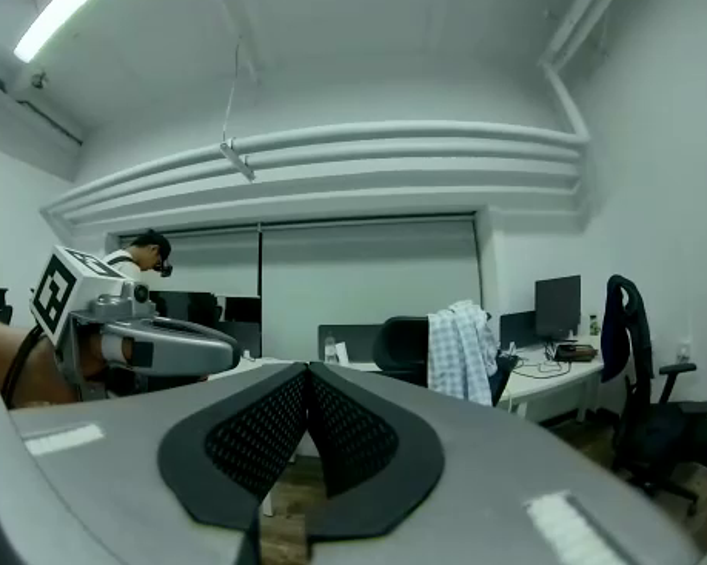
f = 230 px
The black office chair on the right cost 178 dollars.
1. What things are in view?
There are office chairs, desks, monitors, a checked shirt, wall pipes, a person and gripper devices.
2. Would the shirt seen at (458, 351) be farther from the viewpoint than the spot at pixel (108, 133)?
Nope
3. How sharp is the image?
Slightly soft and grainy
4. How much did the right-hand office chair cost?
The office chair on the right cost 178 dollars.
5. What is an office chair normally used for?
Sitting at a desk
